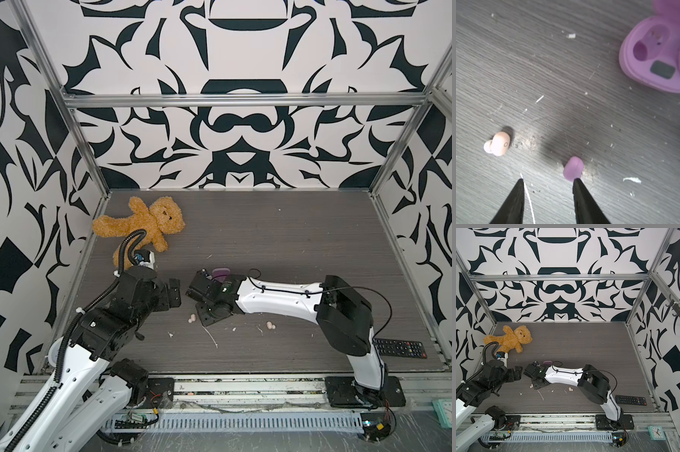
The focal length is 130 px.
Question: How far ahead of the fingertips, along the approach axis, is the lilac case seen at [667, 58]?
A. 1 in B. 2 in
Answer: A

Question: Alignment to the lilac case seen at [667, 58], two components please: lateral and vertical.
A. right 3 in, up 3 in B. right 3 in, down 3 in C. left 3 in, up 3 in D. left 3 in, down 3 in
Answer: A

